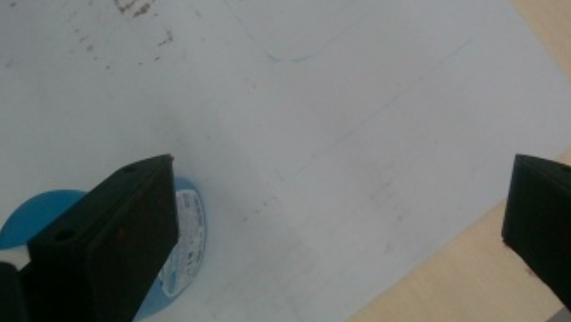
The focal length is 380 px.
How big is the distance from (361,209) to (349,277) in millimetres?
64

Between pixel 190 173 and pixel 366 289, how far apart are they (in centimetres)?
19.5

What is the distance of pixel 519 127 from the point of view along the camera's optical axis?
33.5 cm

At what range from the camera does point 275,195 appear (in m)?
0.353

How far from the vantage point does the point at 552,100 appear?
33.1 centimetres

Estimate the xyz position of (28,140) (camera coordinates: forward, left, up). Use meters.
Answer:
(0.364, 0.239, 0.020)

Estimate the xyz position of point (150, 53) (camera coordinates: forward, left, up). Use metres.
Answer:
(0.367, 0.129, 0.104)

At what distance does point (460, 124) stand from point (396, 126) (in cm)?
5.9

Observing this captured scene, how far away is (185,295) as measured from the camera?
1.188 ft

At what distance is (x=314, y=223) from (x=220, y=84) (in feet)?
0.513

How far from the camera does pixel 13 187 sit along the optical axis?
1.195 ft

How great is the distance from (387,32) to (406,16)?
0.023 metres

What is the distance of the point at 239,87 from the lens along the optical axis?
0.355m

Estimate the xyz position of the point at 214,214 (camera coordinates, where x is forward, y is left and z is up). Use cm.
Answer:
(35.7, 6.5, -5.0)

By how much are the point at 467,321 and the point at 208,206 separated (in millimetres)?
261

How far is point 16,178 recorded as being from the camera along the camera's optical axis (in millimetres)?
364

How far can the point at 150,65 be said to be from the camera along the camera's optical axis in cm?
36.5

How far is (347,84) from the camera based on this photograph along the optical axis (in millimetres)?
345
